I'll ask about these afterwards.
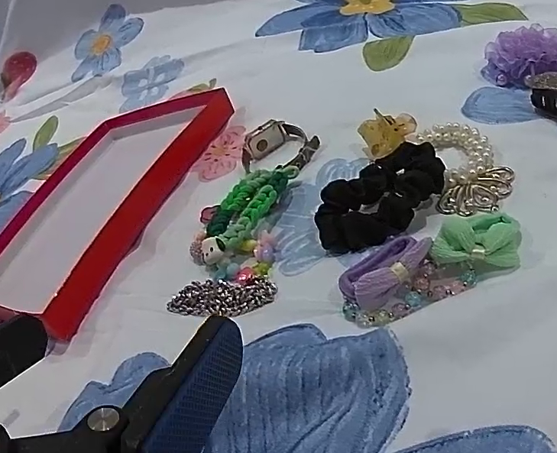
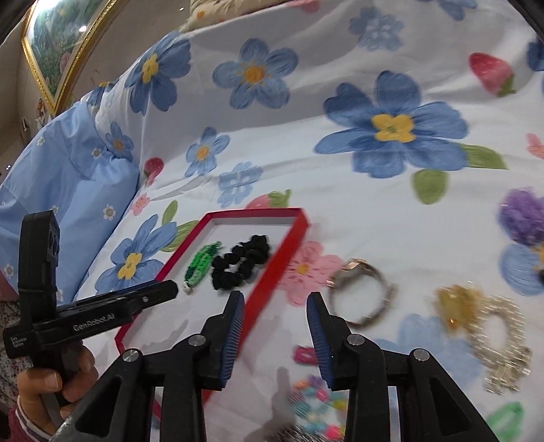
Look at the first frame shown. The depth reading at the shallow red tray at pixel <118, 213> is 35.0 cm.
